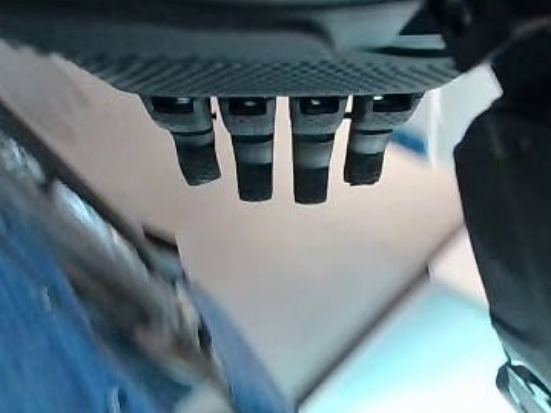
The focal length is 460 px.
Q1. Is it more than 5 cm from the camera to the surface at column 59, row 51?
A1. Yes.

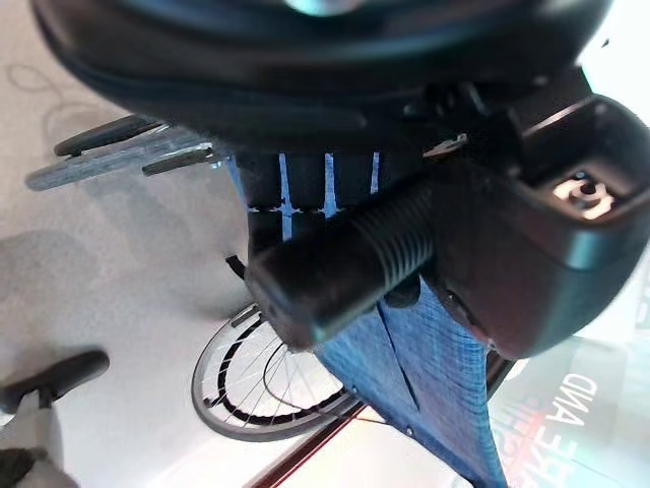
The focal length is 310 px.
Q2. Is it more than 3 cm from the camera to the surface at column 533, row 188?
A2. Yes.

